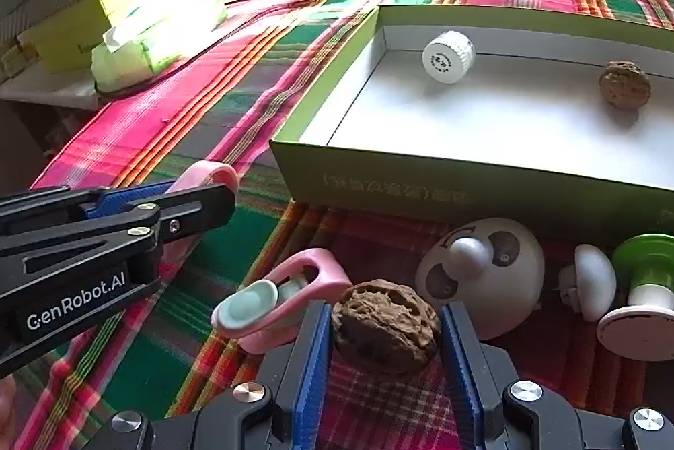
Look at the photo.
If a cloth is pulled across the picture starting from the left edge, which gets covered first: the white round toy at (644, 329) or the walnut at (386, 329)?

the walnut

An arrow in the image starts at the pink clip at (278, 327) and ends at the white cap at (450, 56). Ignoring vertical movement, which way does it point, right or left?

right

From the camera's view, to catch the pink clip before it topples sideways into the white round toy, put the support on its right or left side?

right

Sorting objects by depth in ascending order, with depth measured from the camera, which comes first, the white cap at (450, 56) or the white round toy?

the white round toy

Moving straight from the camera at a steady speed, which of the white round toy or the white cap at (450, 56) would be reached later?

the white cap

